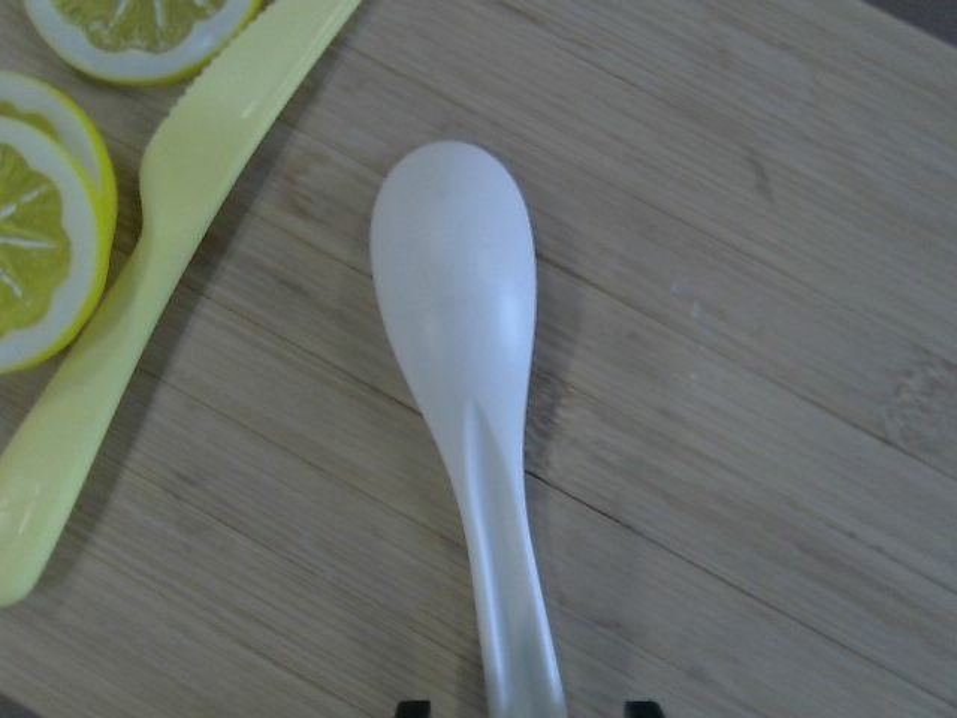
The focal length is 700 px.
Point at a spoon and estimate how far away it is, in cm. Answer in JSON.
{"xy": [453, 253], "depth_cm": 15.1}
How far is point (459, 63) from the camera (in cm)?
16.9
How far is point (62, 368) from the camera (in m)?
0.165
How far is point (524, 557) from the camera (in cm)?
15.3
